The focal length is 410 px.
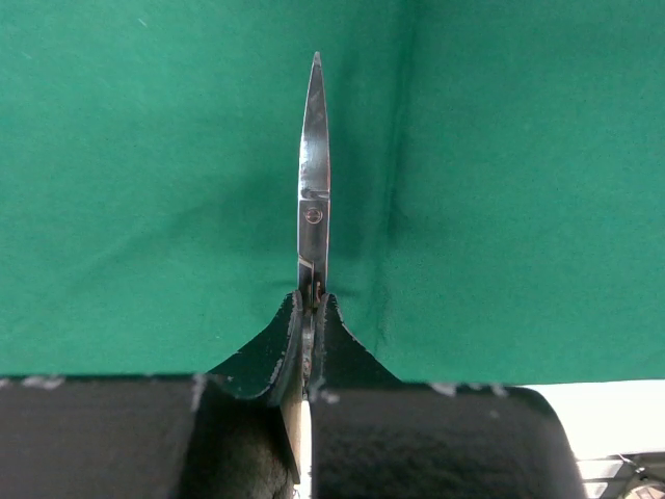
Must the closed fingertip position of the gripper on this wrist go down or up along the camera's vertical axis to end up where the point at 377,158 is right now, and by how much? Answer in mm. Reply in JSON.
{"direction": "up", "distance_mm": 54}

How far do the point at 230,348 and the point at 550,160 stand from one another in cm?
16.8

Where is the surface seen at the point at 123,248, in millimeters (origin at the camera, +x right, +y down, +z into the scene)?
(-88, -2, 172)

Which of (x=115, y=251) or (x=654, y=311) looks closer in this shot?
(x=115, y=251)

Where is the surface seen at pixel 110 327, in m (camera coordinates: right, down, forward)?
(-0.105, 0.035, 0.194)

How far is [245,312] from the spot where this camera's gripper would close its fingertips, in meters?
0.058

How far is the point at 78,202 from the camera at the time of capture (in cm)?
16.0

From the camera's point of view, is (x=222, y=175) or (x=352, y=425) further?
(x=222, y=175)

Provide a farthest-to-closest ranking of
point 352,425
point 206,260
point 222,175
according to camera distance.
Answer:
point 206,260 → point 222,175 → point 352,425

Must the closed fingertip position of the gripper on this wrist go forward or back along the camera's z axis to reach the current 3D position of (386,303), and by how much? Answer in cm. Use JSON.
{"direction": "forward", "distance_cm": 4.6}

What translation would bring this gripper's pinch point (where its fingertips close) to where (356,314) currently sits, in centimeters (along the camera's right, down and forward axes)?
(1.8, 1.2, 4.9)

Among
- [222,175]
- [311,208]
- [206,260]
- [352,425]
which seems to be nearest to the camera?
[352,425]

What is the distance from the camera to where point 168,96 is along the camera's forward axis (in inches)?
5.55

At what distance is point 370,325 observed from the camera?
203mm

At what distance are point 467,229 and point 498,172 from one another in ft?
0.089

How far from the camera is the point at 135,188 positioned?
6.22 inches

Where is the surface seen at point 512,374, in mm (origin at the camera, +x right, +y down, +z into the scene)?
(103, 68, 229)

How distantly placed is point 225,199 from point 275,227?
23mm

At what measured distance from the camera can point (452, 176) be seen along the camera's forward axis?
0.163 metres

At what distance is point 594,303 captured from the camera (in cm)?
20.4

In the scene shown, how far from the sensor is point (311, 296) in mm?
144

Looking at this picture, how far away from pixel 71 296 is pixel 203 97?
0.367ft

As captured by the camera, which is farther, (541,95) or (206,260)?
(206,260)

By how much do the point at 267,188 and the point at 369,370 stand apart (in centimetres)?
10.1

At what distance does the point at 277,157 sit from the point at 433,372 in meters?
0.145

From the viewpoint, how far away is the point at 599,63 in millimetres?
143

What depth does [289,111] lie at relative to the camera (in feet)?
0.479
